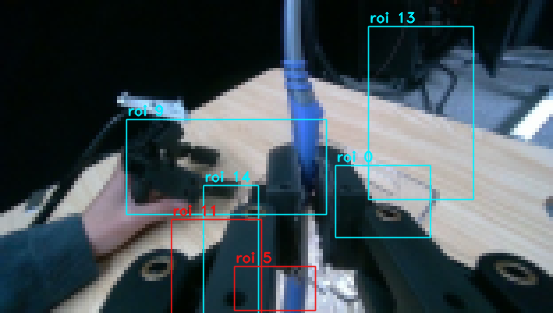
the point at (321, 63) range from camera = 156.9 cm
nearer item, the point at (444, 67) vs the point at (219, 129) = the point at (219, 129)
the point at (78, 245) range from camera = 28.9 cm
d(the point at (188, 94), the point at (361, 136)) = 92.4 cm
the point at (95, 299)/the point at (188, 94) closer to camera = the point at (95, 299)
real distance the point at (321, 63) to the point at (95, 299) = 150.4 cm
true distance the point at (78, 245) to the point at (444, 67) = 205.5 cm
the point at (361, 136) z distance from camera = 41.3 cm
